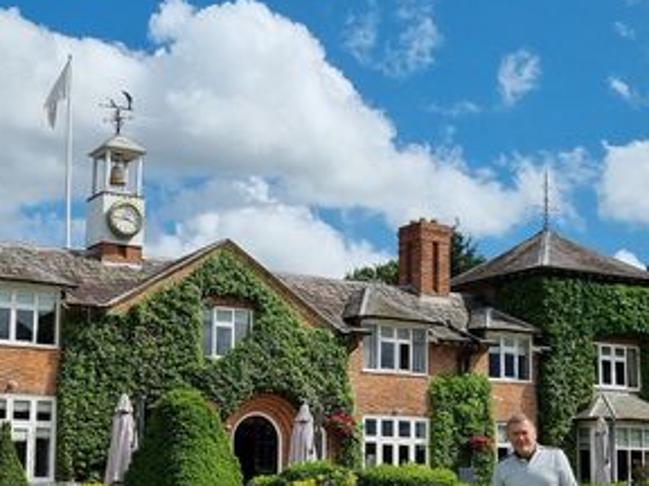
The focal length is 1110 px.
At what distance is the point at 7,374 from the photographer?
3162 cm

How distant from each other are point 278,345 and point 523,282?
13607 mm

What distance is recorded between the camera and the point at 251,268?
1407 inches

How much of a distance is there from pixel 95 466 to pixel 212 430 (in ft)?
21.8

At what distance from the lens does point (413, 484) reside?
1101 inches

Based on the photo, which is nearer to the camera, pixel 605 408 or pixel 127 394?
pixel 127 394

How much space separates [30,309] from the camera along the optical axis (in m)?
32.5

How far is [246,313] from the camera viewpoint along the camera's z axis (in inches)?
1400

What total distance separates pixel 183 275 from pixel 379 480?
9976 mm

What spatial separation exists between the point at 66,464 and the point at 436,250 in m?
18.5

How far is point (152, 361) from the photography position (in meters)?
33.3

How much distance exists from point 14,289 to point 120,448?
627 centimetres

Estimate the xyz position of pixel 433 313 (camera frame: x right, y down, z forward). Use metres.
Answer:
(4.05, 2.71, 41.92)

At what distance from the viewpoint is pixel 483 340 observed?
1613 inches

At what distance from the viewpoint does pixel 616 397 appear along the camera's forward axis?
44.6 meters

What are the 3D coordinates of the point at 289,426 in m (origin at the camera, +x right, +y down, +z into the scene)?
(-1.14, 6.00, 35.74)

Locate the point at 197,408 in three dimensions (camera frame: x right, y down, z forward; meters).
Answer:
(-3.17, 4.13, 27.18)

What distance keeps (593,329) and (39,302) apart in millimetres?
22740

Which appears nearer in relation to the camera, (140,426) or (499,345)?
(140,426)

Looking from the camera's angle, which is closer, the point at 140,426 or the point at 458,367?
the point at 140,426

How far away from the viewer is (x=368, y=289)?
4026cm
